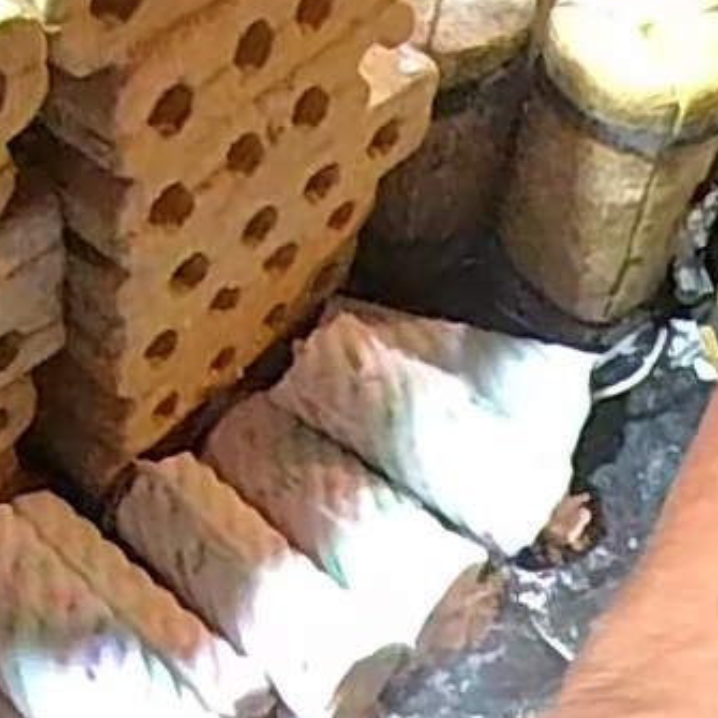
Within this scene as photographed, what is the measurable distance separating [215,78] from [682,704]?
0.862ft

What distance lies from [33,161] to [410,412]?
216 mm

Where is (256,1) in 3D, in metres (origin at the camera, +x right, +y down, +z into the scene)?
(-0.034, -0.118, 0.425)

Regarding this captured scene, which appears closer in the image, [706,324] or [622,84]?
[622,84]

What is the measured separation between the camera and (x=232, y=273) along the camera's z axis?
20.47 inches

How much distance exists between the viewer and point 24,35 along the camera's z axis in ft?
1.145

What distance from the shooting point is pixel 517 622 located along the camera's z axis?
0.576 meters

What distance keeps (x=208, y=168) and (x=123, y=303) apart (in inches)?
2.42

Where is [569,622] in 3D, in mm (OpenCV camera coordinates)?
(95, 120, 568)

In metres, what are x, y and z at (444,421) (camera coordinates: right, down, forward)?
(0.038, 0.028, 0.565)

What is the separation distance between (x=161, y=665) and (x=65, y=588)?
49mm

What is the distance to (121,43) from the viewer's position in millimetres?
380

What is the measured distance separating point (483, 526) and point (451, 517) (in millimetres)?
15

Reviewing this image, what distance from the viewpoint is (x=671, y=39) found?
0.586 meters

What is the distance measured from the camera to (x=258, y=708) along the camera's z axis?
1.710 ft

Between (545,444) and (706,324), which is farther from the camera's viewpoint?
(706,324)

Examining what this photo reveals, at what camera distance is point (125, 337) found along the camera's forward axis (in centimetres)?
48.2

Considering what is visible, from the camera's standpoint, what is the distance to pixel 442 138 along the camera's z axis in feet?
2.010

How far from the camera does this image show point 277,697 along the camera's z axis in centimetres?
52.4

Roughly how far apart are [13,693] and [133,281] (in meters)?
0.166
